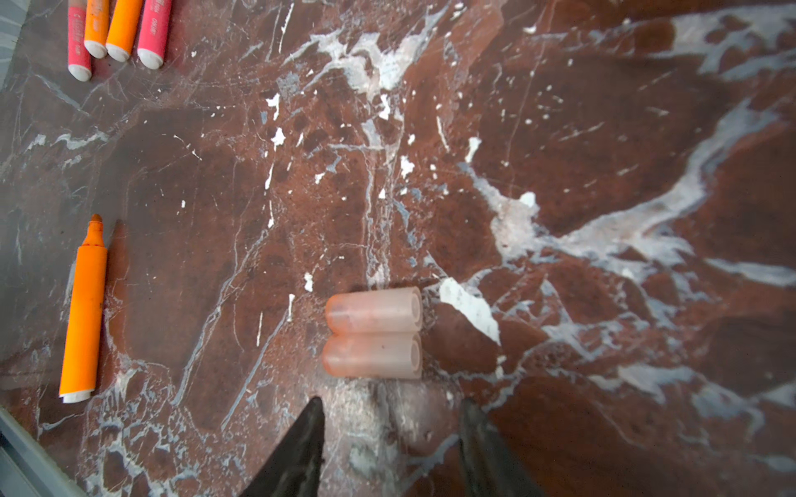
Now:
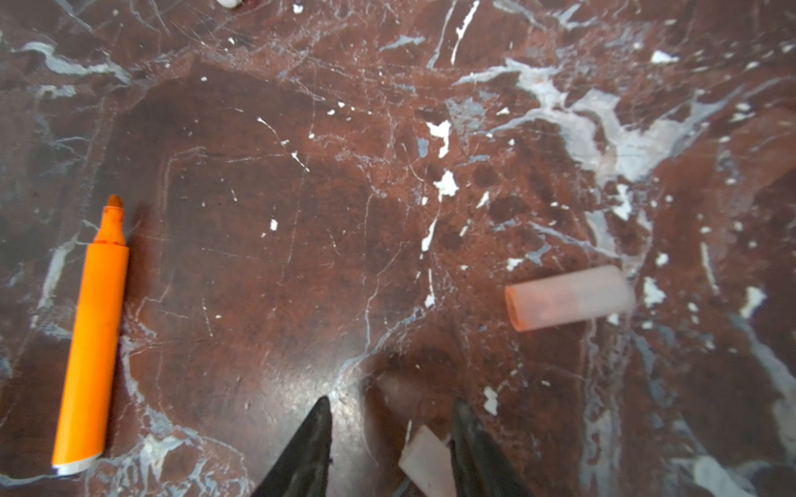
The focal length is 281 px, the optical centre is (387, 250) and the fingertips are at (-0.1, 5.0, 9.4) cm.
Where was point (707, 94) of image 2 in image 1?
[435, 6]
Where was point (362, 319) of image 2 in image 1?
[233, 250]
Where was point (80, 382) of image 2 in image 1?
[74, 339]
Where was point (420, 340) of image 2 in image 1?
[266, 253]
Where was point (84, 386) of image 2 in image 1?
[76, 342]
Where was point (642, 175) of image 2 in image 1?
[396, 82]
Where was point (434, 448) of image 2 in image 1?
[275, 328]
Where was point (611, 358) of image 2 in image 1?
[382, 224]
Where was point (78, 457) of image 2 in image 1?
[74, 389]
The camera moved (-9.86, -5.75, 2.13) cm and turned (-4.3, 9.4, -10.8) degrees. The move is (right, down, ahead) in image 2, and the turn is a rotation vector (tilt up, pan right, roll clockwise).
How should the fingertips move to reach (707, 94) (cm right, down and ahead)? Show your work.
Same point in image 1: (435, 6)
Lens distortion: small
With the camera's turn undone = (435, 6) rotated by (4.3, -9.4, 10.8) degrees = (439, -16)
Parallax in x = 439 - 707 = -268 px
Pixels from centre = 439 - 387 = 52 px
Depth = (focal length · move right - pixels from centre · move ahead) / parallax = (281 · (-9.86) - 52 · 2.13) / (-268) = (-2770.66 - 110.76) / (-268) = -2881.42 / (-268) = 10.8 cm
Right of the camera ≈ 12.3 cm
Down from the camera ≈ -5.7 cm
From the fingertips = (right, down, depth) - fingertips = (12.3, -5.7, 10.8) - (-0.1, 5.0, 9.4) = (12.4, -10.7, 1.4) cm
Would closing now pinch that exact spot? no
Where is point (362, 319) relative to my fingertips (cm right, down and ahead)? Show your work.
Same point in image 1: (233, 250)
Lens distortion: small
With the camera's turn undone = (233, 250) rotated by (4.3, -9.4, 10.8) degrees = (171, 191)
Parallax in x = 171 - 362 = -191 px
Pixels from centre = 171 - 387 = -216 px
Depth = (focal length · move right - pixels from centre · move ahead) / parallax = (281 · (-9.86) - (-216) · 2.13) / (-191) = (-2770.66 - (-460.08)) / (-191) = -2310.58 / (-191) = 12.1 cm
Right of the camera ≈ -1.1 cm
Down from the camera ≈ 2.8 cm
From the fingertips = (right, down, depth) - fingertips = (-1.1, 2.8, 12.1) - (-0.1, 5.0, 9.4) = (-1.0, -2.2, 2.7) cm
Would closing now pinch that exact spot? no
